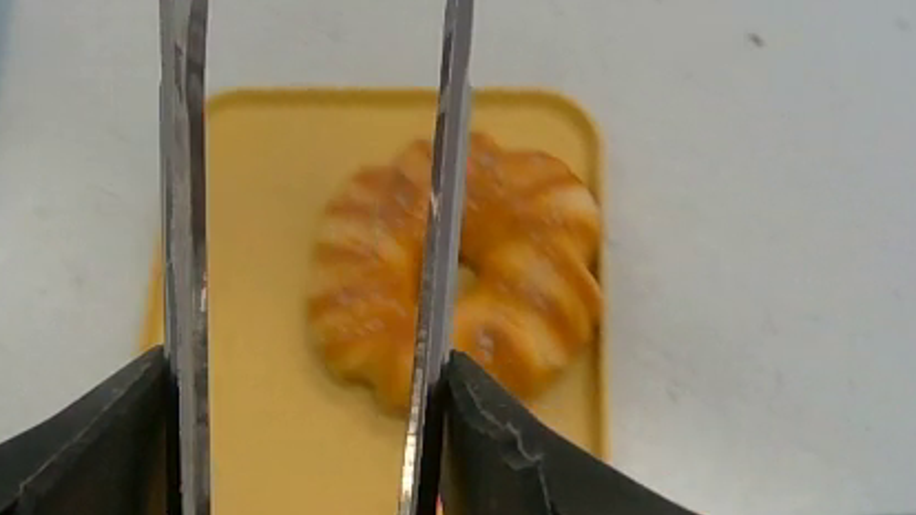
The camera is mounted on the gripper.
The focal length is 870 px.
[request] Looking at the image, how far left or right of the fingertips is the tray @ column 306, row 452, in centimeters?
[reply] Looks like 1.2 centimeters left.
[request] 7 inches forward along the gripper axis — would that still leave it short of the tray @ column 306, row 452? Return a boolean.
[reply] false
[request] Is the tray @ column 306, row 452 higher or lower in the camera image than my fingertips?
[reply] The tray @ column 306, row 452 is lower in the camera image.
